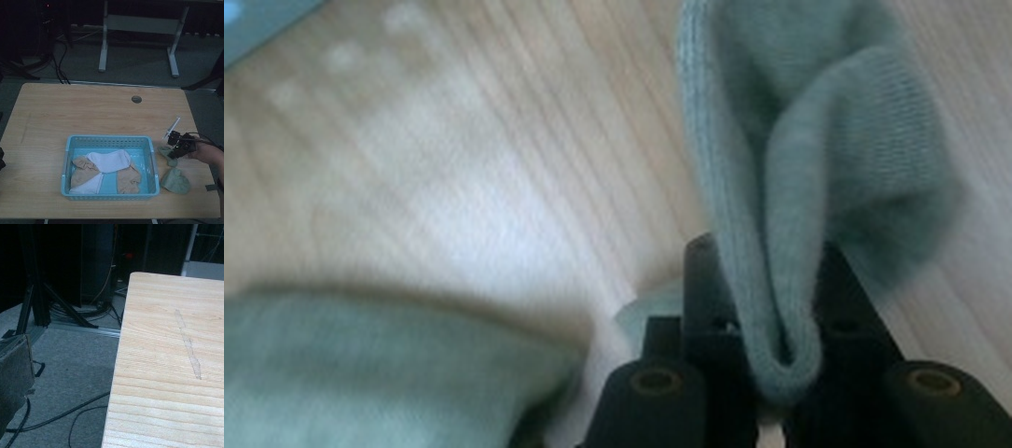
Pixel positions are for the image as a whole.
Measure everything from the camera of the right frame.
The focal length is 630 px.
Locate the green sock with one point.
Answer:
(807, 141)

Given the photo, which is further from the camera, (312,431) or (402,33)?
(402,33)

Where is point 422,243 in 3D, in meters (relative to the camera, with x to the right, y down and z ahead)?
(-0.042, 0.004, 0.145)

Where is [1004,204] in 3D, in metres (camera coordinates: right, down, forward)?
(0.086, -0.004, 0.131)

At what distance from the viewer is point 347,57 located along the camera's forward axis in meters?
0.14

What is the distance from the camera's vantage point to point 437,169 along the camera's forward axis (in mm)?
143

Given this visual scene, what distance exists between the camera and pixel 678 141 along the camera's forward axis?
0.14 meters

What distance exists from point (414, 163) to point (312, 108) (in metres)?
0.02

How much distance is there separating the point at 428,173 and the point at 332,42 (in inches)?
1.30

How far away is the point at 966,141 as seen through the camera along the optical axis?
13.0 cm

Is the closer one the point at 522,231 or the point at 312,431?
the point at 312,431

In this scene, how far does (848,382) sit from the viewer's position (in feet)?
0.25

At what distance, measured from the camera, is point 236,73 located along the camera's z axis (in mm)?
145

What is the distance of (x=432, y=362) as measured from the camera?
0.418 feet

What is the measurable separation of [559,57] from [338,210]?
5.9 cm

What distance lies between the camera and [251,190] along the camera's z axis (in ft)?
0.48

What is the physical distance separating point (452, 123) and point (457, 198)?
0.64 inches
